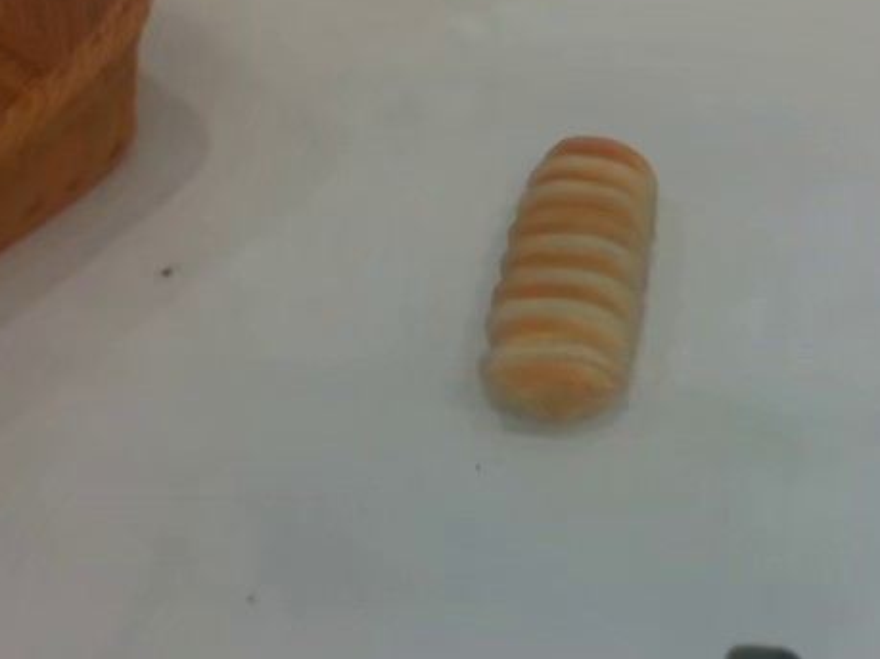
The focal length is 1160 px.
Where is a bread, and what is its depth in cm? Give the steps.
Location: (572, 278)
Endpoints: (545, 425), (597, 139)
Size in pixels = sqrt((597 - 545)**2 + (425 - 139)**2) = 291 px
True size ~ 13.5 cm
Depth = focal length * true size / size in pixels = 1160 * 13.5 / 291 = 53.8 cm
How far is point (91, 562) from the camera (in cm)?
46.8
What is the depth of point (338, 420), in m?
0.50
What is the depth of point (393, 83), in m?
0.61
